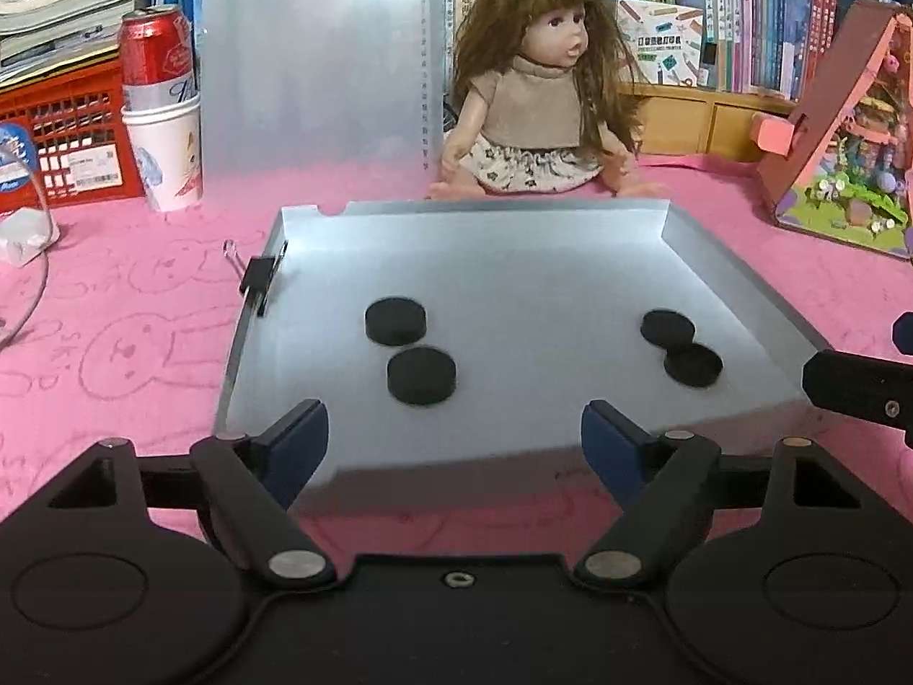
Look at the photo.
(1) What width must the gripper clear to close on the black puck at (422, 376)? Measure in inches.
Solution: Something like 1.3 in.
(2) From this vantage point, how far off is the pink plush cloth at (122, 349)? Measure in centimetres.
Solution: Somewhere near 27.3 cm.
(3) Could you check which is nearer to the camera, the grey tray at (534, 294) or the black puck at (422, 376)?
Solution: It's the black puck.
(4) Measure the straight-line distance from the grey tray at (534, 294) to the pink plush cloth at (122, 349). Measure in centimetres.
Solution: My estimate is 25.7 cm.
